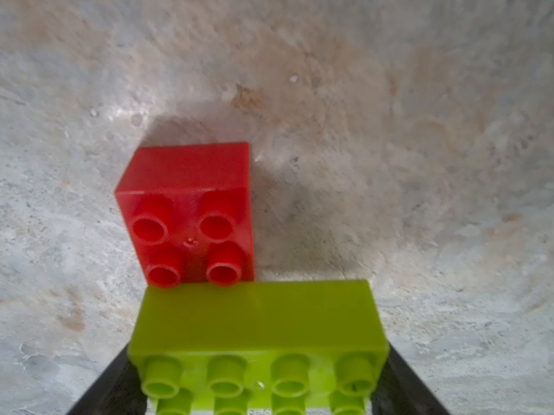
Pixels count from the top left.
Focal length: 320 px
fingertip-to-red brick seen at (190, 212) lateral offset: 0.6 inches to the left
tool tip to the lime brick seen at (256, 325): 0.9 inches
